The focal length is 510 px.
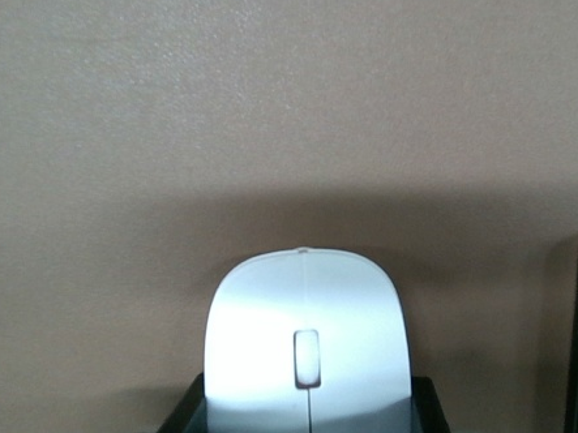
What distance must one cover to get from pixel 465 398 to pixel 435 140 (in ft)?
0.275

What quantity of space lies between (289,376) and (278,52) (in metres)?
0.090

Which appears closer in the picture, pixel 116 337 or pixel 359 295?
pixel 359 295

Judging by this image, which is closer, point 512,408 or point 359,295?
point 359,295

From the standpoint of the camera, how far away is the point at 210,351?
0.454 ft

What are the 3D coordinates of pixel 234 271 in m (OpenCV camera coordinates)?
(-0.015, 0.015, 0.142)

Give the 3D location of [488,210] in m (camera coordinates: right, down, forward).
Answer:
(0.061, -0.002, 0.150)

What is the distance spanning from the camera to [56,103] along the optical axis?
5.87 inches

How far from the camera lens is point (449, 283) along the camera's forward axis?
0.153 meters

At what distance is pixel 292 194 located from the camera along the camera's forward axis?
151mm

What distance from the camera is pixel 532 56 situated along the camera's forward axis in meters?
0.142

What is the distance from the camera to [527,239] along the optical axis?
15.1 cm

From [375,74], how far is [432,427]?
0.097 metres

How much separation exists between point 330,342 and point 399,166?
0.055m

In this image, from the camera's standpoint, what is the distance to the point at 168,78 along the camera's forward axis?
147 mm

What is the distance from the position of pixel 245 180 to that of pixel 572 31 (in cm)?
10.7

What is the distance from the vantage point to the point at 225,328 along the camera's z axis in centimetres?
13.9

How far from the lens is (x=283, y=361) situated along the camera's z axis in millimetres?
136

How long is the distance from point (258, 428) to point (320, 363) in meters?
0.023

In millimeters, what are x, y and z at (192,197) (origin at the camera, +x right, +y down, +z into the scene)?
(-28, -6, 152)
